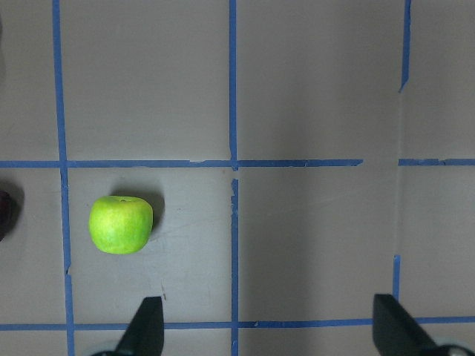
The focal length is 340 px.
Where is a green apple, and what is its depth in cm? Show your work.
Location: (121, 220)
Edge pixels: (89, 225), (151, 225)
Span in the image = 151 - 89 = 62 px
Real span ≈ 7.5 cm
Distance = focal length × real span / span in the image = 340 × 7.5 / 62 = 41.1 cm
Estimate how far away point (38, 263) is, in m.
0.49
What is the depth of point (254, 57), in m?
0.48
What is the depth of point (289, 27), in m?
0.47
